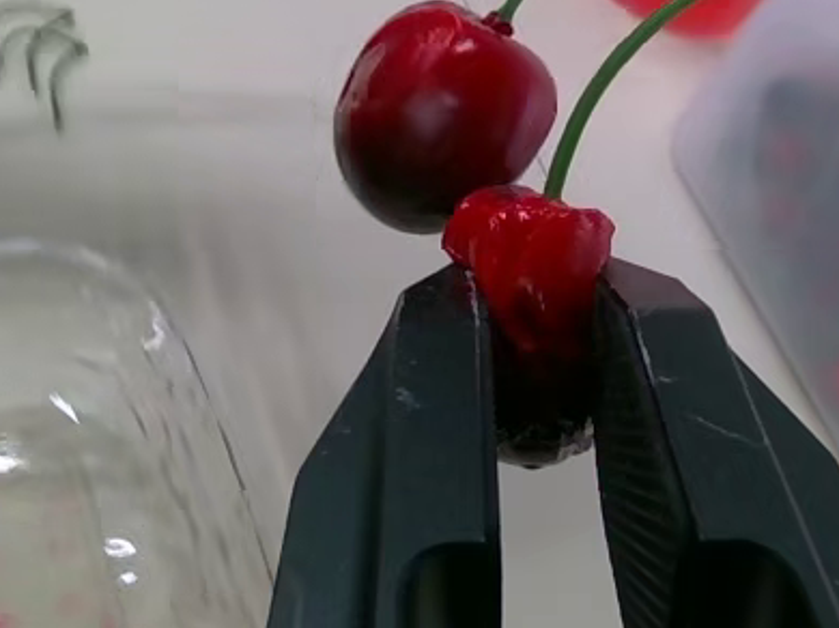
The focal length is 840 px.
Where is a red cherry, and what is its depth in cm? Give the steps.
Position in the image: (446, 106)
Opposite edges: (355, 196), (512, 39)
Span in pixels = √((512 − 355)² + (196 − 39)²) = 222 px
Physical span ≈ 2.8 cm
Distance = focal length × physical span ÷ span in pixels = 840 × 2.8 ÷ 222 = 10.6 cm
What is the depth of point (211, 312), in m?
0.314
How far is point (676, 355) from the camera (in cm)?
7.2
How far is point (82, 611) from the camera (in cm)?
24.0
